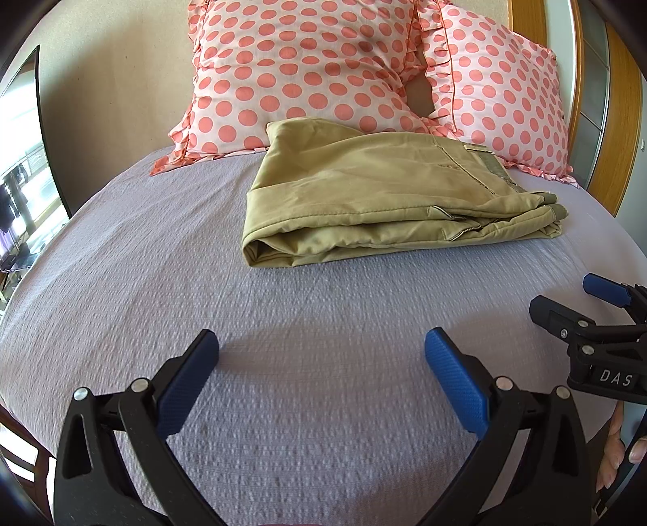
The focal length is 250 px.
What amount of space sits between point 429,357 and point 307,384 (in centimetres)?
5.7

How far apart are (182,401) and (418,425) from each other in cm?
9.3

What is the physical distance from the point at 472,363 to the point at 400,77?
0.541m

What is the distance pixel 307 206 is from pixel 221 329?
0.278 ft

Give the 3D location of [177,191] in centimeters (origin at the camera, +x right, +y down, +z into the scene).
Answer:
(-17.3, -8.6, 24.9)

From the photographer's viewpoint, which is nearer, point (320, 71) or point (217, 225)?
point (217, 225)

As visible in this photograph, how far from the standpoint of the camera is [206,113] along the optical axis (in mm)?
301

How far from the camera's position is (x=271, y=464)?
0.072 metres

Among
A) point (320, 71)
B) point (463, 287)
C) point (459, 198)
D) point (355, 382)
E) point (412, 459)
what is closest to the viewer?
point (412, 459)

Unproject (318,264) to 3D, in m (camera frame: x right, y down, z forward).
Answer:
(-0.002, 0.000, 0.155)

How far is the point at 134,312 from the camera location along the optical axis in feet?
0.397

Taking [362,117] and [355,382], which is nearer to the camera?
[355,382]

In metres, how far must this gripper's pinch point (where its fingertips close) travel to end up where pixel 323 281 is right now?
0.029

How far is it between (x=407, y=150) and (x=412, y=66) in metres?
0.304

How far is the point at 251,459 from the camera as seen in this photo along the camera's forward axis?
0.239ft

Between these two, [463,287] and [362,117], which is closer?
[463,287]

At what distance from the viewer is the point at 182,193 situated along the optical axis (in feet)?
0.799

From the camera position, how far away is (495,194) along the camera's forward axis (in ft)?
0.627

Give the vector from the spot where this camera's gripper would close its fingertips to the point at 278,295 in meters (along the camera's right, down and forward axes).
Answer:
(-0.024, -0.017, 0.006)

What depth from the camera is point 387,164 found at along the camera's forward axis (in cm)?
22.5

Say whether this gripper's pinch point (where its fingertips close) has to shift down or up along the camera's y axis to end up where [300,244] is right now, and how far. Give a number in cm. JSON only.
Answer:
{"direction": "up", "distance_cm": 4.6}

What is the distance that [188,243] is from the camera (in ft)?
0.558

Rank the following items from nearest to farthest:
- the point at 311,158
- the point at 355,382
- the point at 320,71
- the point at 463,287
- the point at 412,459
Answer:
the point at 412,459
the point at 355,382
the point at 463,287
the point at 311,158
the point at 320,71

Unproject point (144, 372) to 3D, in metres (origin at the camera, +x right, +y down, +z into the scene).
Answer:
(-0.092, 0.056, 0.095)

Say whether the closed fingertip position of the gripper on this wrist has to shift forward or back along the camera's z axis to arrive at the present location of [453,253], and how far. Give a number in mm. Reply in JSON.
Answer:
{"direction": "forward", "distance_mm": 33}

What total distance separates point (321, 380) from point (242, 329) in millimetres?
48

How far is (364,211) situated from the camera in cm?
13.8
